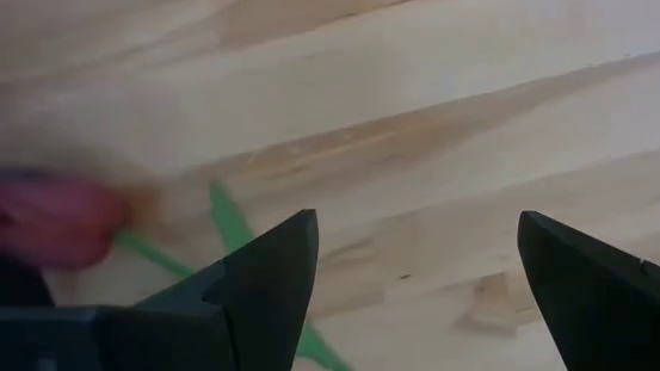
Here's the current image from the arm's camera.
how far do I still have to push forward to be even with the green leaf seen at (233, 222)
(Unit: centimetres) Answer: Estimated 5.6 cm.
How far past the fingertips, in the pointing direction, is the pink-headed flower seen at (54, 218)? (Unit: centimetres) Answer: Around 3.3 cm forward.
How far left or right should I steer the arm to line up with the pink-headed flower seen at (54, 218)? (Unit: centimetres) Answer: Around 13.8 cm left.
Does aligning the hand with the green leaf seen at (233, 222) involve moving right? Answer: no
